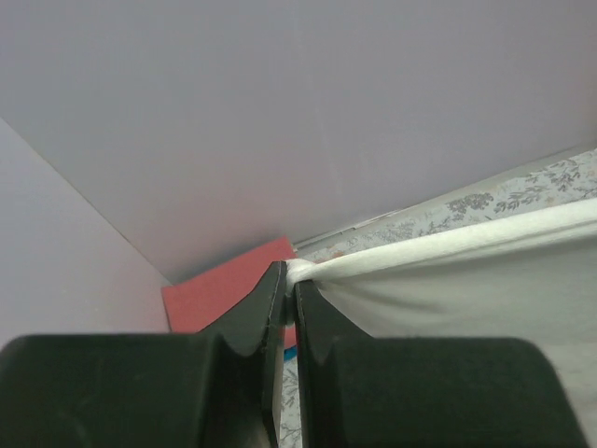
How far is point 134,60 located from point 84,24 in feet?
0.20

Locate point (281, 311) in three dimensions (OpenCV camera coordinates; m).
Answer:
(-0.003, 0.023, 0.101)

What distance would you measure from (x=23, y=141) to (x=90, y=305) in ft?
0.75

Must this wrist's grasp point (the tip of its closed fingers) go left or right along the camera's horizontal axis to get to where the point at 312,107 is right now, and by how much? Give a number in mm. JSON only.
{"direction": "right", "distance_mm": 34}

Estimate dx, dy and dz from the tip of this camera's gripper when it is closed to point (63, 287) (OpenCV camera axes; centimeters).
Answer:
(-27.5, 5.4, 29.1)

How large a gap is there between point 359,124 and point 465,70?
0.579 feet

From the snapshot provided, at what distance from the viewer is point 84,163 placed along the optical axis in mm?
522

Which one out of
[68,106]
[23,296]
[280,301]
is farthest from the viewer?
[68,106]

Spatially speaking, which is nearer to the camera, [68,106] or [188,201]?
[68,106]

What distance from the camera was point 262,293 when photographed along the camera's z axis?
10.8 centimetres

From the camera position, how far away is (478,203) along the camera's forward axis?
678 millimetres

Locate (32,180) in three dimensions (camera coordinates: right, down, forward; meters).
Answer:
(-0.324, -0.059, 0.453)

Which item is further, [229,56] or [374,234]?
[374,234]

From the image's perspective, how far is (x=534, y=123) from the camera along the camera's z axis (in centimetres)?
65.3

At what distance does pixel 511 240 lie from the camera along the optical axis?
120 millimetres

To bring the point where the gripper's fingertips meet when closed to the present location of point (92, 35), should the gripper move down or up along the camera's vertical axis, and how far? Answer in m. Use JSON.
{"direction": "up", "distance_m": 0.241}

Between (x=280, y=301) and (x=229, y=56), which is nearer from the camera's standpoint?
(x=280, y=301)

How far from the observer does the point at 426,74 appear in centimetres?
54.7

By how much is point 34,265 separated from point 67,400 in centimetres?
46.5

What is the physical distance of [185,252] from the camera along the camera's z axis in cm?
69.6

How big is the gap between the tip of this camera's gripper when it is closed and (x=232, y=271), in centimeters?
55.4

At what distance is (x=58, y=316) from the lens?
413mm

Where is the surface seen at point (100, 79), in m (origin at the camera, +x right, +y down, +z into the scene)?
(-0.240, -0.185, 0.454)

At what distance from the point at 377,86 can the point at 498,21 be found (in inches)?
7.37

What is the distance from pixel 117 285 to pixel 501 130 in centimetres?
69.7

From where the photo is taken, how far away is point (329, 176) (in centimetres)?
64.7

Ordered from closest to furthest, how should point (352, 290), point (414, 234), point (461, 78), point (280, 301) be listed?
1. point (280, 301)
2. point (352, 290)
3. point (461, 78)
4. point (414, 234)
